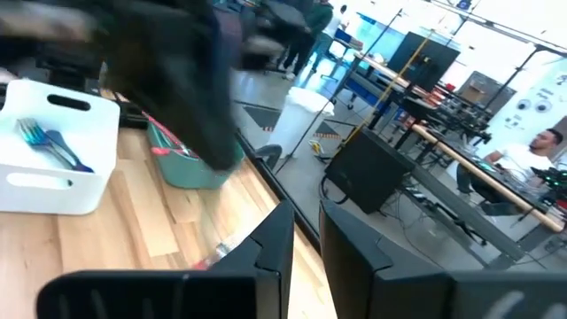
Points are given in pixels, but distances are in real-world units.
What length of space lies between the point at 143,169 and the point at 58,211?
15.9cm

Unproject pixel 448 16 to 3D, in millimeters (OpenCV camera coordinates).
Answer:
(2348, -2025, 3986)

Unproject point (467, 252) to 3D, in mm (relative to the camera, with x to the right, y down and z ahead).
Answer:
(1917, 950, 2932)

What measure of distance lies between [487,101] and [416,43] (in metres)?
1.465

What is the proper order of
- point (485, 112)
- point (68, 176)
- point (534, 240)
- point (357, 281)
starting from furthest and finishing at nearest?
point (485, 112) → point (534, 240) → point (68, 176) → point (357, 281)

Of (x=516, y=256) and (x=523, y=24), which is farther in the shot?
(x=523, y=24)

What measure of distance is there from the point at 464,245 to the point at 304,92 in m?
2.288

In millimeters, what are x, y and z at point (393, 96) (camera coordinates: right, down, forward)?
(1168, -672, 2973)

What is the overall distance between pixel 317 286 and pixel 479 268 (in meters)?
3.055

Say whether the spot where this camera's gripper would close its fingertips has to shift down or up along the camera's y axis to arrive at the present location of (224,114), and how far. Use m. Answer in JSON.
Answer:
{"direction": "up", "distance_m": 0.041}

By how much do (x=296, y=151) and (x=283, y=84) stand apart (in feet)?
7.025

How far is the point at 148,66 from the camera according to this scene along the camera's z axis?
0.134 metres

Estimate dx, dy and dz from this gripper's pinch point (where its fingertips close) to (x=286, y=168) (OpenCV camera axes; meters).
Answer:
(0.036, 0.054, 2.495)

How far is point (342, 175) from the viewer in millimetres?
2640

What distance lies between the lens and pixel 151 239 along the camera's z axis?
405 millimetres

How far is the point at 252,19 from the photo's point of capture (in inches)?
7.33

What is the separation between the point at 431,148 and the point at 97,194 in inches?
116.79

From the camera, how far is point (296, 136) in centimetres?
249.8

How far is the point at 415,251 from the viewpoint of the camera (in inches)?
99.15

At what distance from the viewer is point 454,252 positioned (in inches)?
111.24

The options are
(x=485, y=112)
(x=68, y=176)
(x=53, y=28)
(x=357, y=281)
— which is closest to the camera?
(x=357, y=281)

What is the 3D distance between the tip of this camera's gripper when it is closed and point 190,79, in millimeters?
81

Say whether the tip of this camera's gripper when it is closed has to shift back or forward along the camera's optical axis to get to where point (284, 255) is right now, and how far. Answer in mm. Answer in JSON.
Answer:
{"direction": "back", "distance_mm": 41}

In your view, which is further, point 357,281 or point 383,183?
point 383,183

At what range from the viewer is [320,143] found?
135.69 inches

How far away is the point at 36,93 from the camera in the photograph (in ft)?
1.421

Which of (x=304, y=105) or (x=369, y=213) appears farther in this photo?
(x=369, y=213)
